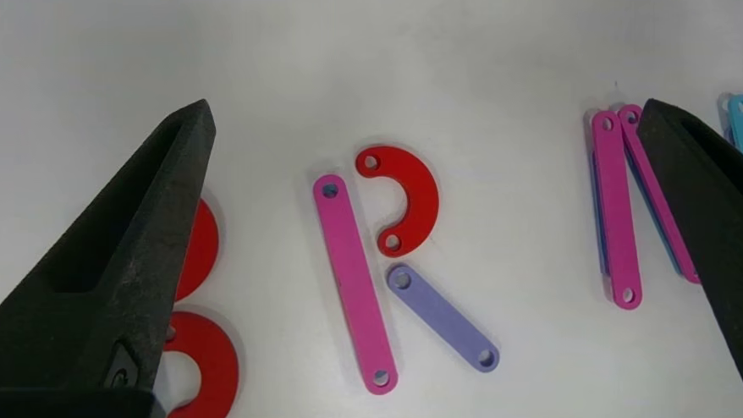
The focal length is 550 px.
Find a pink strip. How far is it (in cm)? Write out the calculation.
Location: (331, 192)
Opposite edges: (325, 175), (384, 393)
Span in the image = √((384 − 325)² + (393 − 175)²) = 226 px
Physical span ≈ 13.1 cm
Distance from the camera = focal length × physical span / span in the image = 550 × 13.1 / 226 = 31.9 cm
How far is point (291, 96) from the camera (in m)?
0.338
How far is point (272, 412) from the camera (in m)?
0.311
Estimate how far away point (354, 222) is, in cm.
32.4
